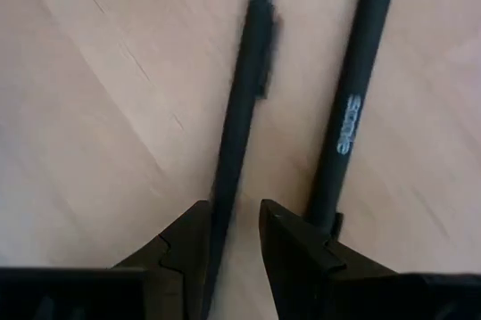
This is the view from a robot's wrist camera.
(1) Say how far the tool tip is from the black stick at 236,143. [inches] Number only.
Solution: 1.0
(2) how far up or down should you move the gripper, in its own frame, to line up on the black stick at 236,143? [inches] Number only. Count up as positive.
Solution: 1.0
